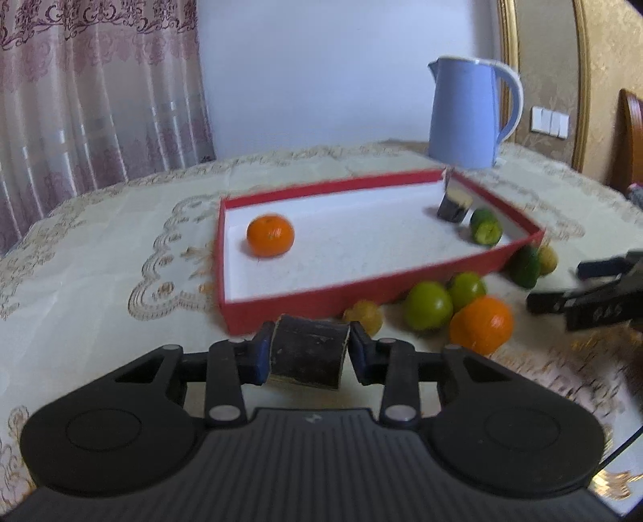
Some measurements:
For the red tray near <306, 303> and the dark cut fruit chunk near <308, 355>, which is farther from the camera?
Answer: the red tray
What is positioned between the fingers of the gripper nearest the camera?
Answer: A dark, cylindrical cut piece
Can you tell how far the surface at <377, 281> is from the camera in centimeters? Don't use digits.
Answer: twenty centimetres
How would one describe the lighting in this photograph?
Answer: The scene is lit by soft, rather dim indoor light, with the foreground darker than the wall behind.
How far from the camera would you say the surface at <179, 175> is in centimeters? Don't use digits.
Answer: fifty-seven centimetres
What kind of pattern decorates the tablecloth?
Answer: The tablecloth bears ornate, scrolling floral designs in a golden-beige tone.
